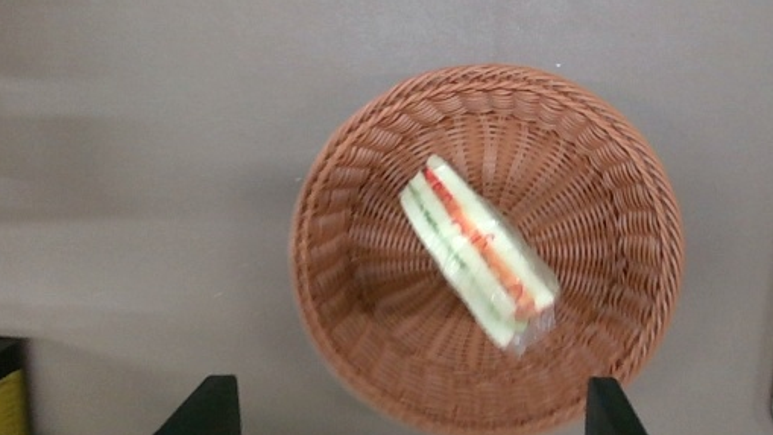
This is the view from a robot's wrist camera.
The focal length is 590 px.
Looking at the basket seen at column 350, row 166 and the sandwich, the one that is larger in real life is the basket.
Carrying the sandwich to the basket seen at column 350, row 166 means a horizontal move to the left in the frame.
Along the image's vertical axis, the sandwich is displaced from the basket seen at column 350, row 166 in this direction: down.
